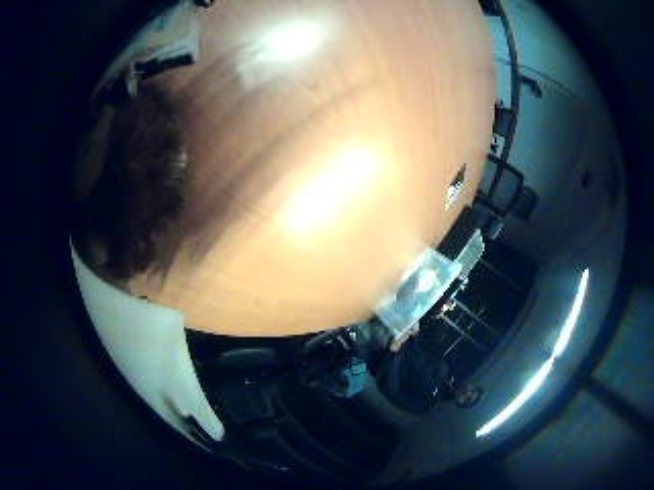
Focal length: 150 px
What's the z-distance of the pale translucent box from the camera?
0.574 m
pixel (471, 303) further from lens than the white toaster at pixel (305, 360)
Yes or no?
not in frame
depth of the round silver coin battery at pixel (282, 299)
not found
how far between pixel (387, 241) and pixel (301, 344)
1.612 m
